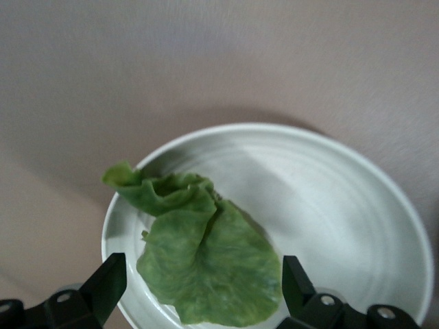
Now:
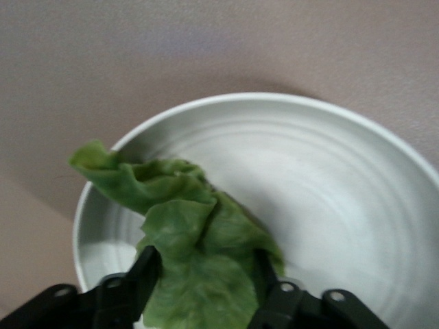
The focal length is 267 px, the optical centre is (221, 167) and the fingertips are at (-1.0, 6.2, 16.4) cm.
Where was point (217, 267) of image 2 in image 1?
[221, 264]
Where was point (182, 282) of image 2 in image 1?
[188, 274]
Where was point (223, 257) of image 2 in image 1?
[226, 255]
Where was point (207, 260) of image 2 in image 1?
[213, 257]
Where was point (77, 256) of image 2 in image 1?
[104, 248]
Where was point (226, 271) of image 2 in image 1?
[229, 267]
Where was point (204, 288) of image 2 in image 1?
[211, 280]
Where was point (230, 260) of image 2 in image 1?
[233, 258]
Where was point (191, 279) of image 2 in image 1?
[197, 273]
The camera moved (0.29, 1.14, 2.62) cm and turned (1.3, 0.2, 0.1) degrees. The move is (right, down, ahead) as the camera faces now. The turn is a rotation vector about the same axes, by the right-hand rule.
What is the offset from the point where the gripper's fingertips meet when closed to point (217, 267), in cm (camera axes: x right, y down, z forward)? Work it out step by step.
Match in image 1: (221, 264)
Lens distortion: small
With the camera's turn undone = (221, 264) rotated by (-1.3, -0.2, -0.1) degrees = (220, 271)
Disparity in y = 271 - 267 = 4 px, too small to triangulate
Depth ≈ 14.8 cm
Right of the camera = (x - centre x) × depth / focal length = (217 - 221) × 14.8 / 267 = -0.2 cm
Down from the camera = (y - centre y) × depth / focal length = (267 - 167) × 14.8 / 267 = 5.5 cm
From the fingertips = (right, down, depth) - fingertips = (-0.2, 5.5, 14.8) - (-1.0, 6.2, 16.4) = (0.8, -0.7, -1.6) cm
Between the fingers? yes
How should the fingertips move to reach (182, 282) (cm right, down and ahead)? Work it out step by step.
Match in image 1: (188, 274)
Lens distortion: small
With the camera's turn undone = (188, 274) rotated by (-1.3, -0.2, -0.1) degrees = (187, 281)
Disparity in x = 187 - 182 = 5 px, too small to triangulate
Depth ≈ 15.0 cm
Right of the camera = (x - centre x) × depth / focal length = (182 - 221) × 15.0 / 267 = -2.2 cm
Down from the camera = (y - centre y) × depth / focal length = (282 - 167) × 15.0 / 267 = 6.5 cm
From the fingertips = (right, down, depth) - fingertips = (-2.2, 6.5, 15.0) - (-1.0, 6.2, 16.4) = (-1.2, 0.3, -1.4) cm
Between the fingers? yes
